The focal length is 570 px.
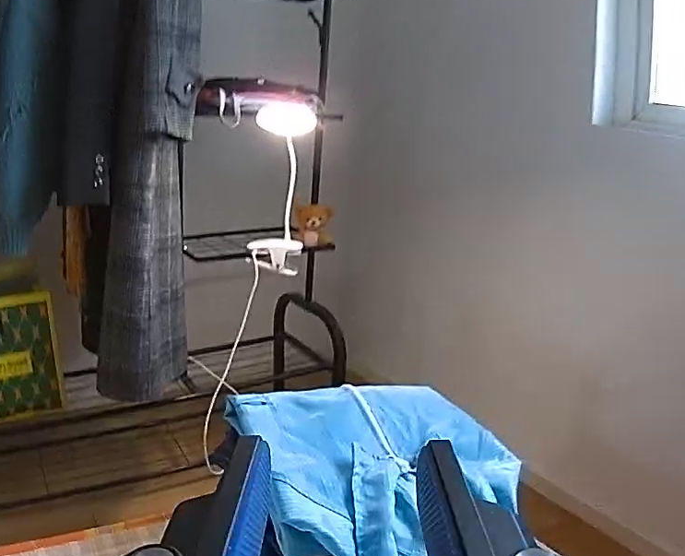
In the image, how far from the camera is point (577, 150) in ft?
3.853

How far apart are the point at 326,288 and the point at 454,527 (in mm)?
1903

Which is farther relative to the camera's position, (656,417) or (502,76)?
(502,76)

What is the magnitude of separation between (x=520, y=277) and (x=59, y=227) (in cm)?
107.6

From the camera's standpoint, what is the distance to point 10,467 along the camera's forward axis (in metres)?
1.182

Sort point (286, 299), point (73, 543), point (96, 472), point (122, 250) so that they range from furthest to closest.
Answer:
point (286, 299) > point (96, 472) > point (122, 250) > point (73, 543)

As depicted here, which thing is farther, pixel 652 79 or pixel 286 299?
pixel 286 299

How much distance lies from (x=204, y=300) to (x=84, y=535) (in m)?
0.912

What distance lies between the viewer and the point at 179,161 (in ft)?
3.569

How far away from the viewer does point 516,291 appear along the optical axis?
4.454 ft

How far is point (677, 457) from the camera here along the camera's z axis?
101.2 cm

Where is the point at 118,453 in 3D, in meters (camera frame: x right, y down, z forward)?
(-0.583, 0.449, 1.341)

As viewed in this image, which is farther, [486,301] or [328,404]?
[486,301]

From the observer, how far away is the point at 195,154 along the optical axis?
1335 mm

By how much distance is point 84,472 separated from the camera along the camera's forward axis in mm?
1231

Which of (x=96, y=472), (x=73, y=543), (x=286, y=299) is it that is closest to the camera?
(x=73, y=543)

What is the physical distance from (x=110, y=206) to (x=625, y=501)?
1236 mm

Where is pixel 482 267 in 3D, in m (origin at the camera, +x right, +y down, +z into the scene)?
(0.365, -0.029, 1.448)

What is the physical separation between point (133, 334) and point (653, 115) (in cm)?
117.2

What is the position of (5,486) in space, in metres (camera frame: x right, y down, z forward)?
(-0.802, 0.482, 1.105)

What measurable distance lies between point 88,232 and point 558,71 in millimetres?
1072

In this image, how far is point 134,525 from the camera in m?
0.676

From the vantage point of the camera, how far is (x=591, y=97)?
3.686 feet
